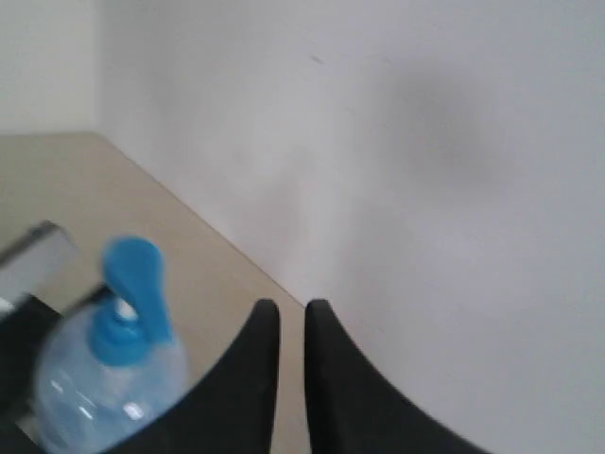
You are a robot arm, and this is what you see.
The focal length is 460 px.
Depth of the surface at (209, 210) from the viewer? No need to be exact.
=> About 77 cm.
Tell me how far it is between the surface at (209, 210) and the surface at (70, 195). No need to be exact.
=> About 24 cm.
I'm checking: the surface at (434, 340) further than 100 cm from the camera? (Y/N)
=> N.
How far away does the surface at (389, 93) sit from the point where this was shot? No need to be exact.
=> About 49 cm.
